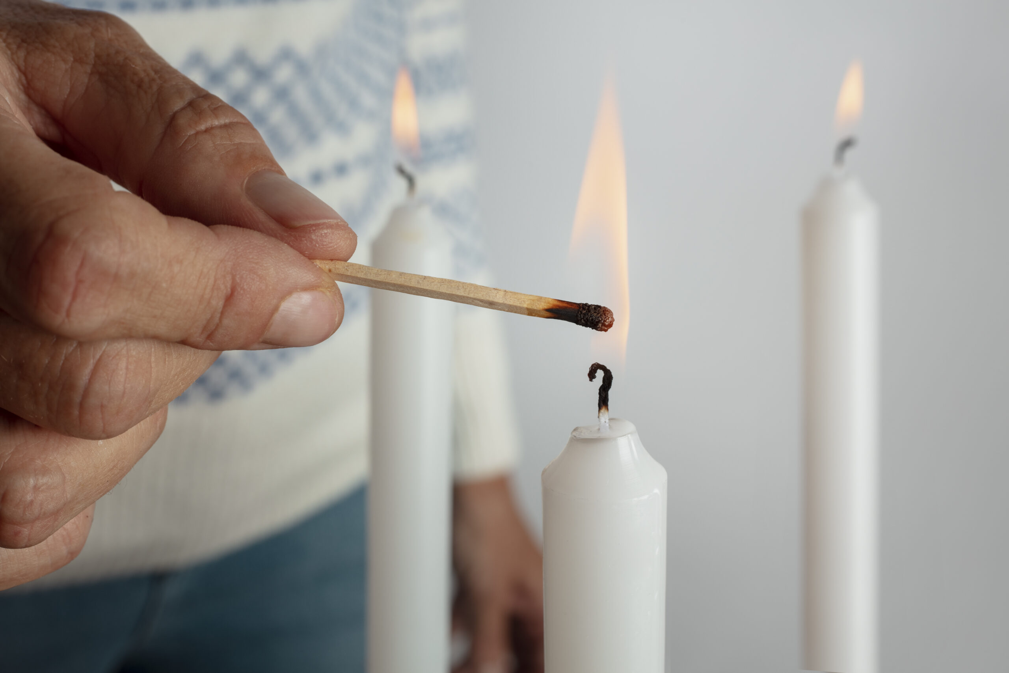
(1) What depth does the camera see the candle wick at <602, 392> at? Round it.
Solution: 0.17 m
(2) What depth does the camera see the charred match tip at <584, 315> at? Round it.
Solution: 0.17 m
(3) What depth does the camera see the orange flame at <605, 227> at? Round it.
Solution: 0.20 m
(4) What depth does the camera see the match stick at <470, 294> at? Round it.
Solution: 0.17 m
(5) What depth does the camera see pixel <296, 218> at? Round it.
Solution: 0.20 m
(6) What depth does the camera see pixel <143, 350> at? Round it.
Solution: 0.19 m
